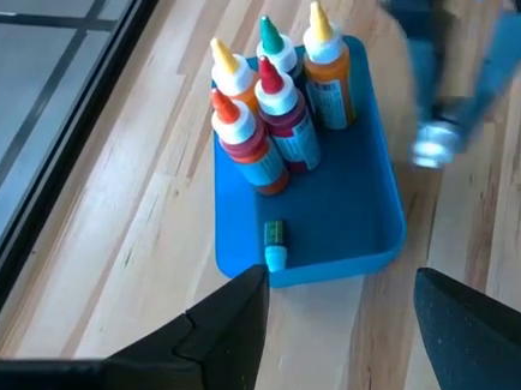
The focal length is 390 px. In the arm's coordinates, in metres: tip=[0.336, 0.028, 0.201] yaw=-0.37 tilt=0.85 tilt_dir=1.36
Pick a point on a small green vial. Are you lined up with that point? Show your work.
Small green vial: at (274, 244)
Going straight down, the gripper lands at: (377, 369)
Gap right in the image ≈ -0.073 m
Gap up in the image ≈ 0.092 m
Image right, in the arm's axes = (cos(yaw), sin(yaw)) = (cos(-0.37), sin(-0.37)) = (0.932, -0.362)
Image up, in the arm's axes = (-sin(yaw), cos(yaw)) = (0.362, 0.932)
Move = gap right × image right + gap up × image up = -0.073 × (0.932, -0.362) + 0.092 × (0.362, 0.932) = (-0.035, 0.112) m
Target = tip + move = (0.336, 0.028) + (-0.035, 0.112) = (0.301, 0.140) m
Distance to move = √((-0.035)² + 0.112²) = 0.117 m
Lined up (within 0.02 m)? 0.117 ≥ 0.02, so no
